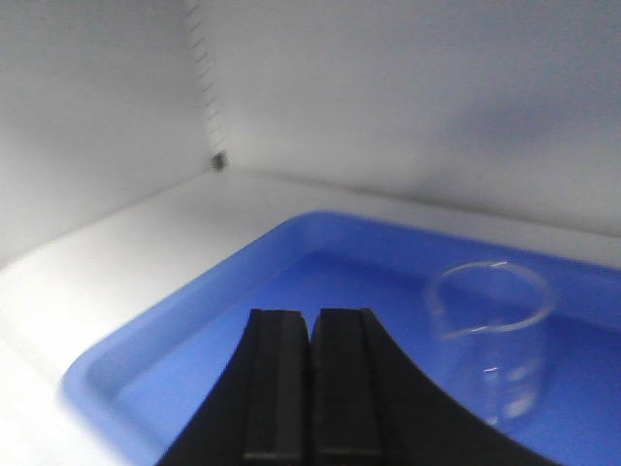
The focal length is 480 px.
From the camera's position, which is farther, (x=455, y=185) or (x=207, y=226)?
(x=207, y=226)

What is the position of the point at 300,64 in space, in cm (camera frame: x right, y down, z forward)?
(-1.0, -18.2, 57.1)

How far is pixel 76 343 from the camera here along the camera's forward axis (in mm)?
395

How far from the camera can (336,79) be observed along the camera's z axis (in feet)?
1.788

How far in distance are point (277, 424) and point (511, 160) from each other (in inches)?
16.76

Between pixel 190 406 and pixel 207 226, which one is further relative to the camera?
pixel 207 226

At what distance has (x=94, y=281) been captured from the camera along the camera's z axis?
0.492 m

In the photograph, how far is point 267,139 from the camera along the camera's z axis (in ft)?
2.096

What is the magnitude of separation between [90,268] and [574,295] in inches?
17.99

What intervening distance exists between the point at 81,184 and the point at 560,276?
21.12 inches

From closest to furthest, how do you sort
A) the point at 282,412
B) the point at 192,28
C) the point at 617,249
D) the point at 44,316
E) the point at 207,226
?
the point at 282,412, the point at 617,249, the point at 44,316, the point at 207,226, the point at 192,28

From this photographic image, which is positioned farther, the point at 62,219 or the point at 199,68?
the point at 199,68

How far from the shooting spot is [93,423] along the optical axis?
0.913 ft

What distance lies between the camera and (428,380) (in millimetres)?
82

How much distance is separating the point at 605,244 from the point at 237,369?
15.99 inches

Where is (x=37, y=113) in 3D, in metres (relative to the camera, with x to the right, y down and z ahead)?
(-0.301, -0.115, 0.536)

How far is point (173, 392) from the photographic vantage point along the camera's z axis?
0.322m

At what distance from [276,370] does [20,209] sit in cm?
56.3

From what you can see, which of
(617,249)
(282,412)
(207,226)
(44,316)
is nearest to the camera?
(282,412)

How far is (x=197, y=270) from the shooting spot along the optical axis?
1.551 ft

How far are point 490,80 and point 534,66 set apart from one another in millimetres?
38

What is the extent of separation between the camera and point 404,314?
361 millimetres

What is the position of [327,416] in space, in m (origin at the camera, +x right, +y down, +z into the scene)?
(0.003, 0.030, 0.073)
